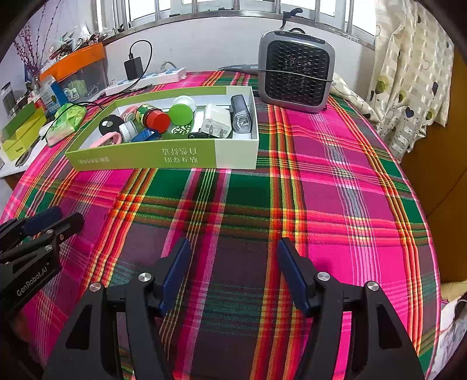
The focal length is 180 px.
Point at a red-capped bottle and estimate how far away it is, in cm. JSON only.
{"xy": [153, 116], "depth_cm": 18.9}
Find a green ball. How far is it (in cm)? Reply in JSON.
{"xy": [181, 114], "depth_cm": 20.7}
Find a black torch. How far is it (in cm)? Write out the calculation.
Pixel: (240, 116)
Edges: (230, 116), (249, 113)
Apparent span = √((249 - 230)² + (116 - 113)²) = 19 px
Actual span ≈ 2.1 cm
Depth = focal length × actual span / apparent span = 180 × 2.1 / 19 = 19.9 cm
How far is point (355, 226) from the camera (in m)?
0.130
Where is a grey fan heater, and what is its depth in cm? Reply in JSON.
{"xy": [295, 70], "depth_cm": 20.2}
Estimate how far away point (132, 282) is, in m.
0.066
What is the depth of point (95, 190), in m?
0.157
